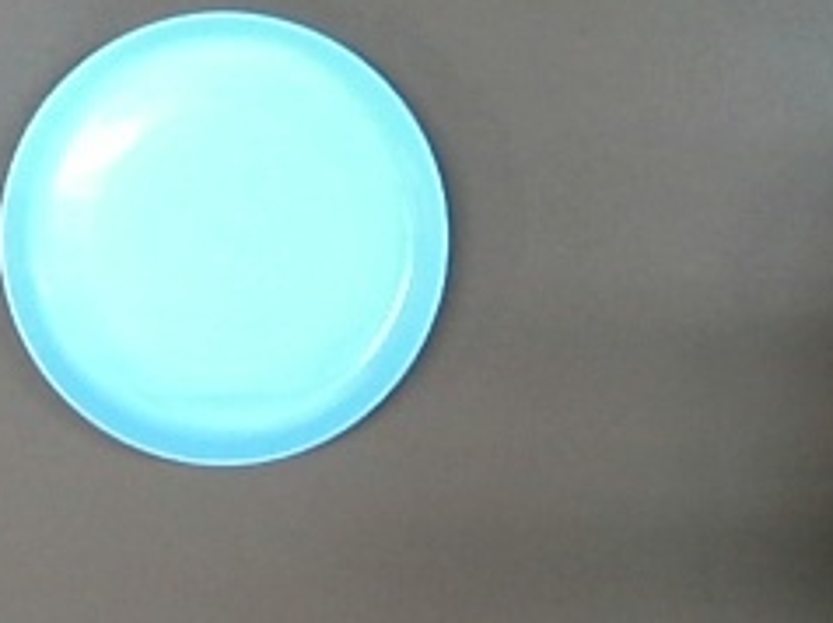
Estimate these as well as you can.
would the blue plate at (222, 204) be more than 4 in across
yes

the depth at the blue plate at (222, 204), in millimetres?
Its depth is about 566 mm.

